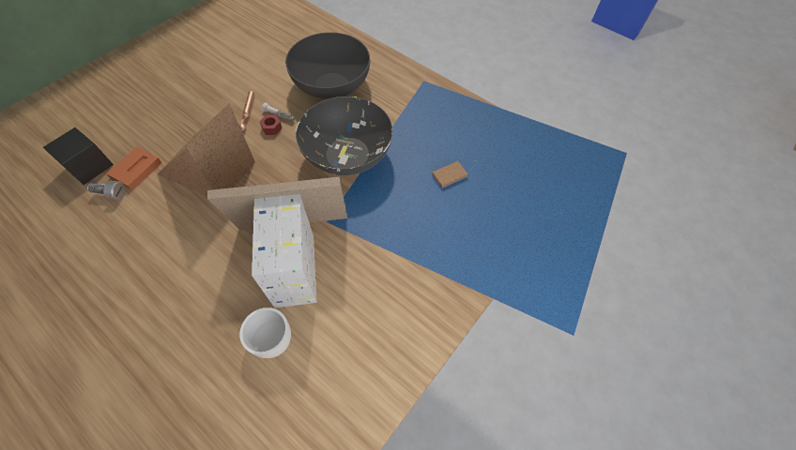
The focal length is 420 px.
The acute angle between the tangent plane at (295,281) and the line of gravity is 0°.
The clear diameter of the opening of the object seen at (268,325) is 0.054 meters.
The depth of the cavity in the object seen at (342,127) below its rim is 0.057 meters.
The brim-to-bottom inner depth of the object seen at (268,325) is 0.035 meters.
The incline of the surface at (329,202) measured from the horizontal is 78°.
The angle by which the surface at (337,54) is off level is 47°.
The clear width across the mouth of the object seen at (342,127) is 0.154 meters.
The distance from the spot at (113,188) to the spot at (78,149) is 0.084 meters.
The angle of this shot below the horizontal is 60°.
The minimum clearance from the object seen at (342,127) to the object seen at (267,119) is 0.068 meters.
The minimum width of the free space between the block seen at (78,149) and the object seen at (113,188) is 0.026 meters.
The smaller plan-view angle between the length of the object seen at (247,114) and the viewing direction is 1°.
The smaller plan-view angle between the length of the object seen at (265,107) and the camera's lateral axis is 28°.
